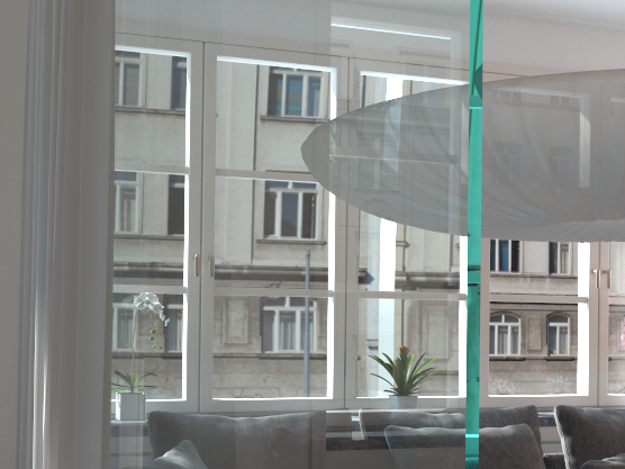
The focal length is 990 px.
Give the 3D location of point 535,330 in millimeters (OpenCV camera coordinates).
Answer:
(11812, 5063, 52385)

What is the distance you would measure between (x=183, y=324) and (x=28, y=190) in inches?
61.4

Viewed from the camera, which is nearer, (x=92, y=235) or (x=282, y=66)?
(x=282, y=66)

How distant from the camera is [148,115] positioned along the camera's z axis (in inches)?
64.7

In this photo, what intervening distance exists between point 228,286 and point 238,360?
0.09 metres

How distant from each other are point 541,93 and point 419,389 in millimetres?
1200

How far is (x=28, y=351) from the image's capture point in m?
2.70

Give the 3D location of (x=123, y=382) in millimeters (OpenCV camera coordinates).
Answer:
(-352, 275, 1829)

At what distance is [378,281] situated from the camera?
27.6 inches

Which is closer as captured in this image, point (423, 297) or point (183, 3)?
point (423, 297)

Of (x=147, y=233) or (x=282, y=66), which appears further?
(x=147, y=233)

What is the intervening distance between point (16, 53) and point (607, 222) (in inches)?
77.7

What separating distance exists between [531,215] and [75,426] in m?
1.05

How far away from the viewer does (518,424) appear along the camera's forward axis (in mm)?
4120

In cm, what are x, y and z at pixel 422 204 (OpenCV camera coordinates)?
(7, -2, 64)

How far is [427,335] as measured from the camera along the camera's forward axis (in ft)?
2.04

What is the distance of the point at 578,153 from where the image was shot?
179 centimetres

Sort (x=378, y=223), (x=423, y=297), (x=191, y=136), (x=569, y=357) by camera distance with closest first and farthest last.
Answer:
(x=423, y=297) < (x=378, y=223) < (x=191, y=136) < (x=569, y=357)

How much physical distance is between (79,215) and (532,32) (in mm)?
3903

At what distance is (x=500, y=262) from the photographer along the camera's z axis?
5341cm

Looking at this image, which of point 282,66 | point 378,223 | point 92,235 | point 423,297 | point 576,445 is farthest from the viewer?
point 576,445

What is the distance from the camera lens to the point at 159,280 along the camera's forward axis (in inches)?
59.5

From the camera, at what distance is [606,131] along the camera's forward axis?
173 cm
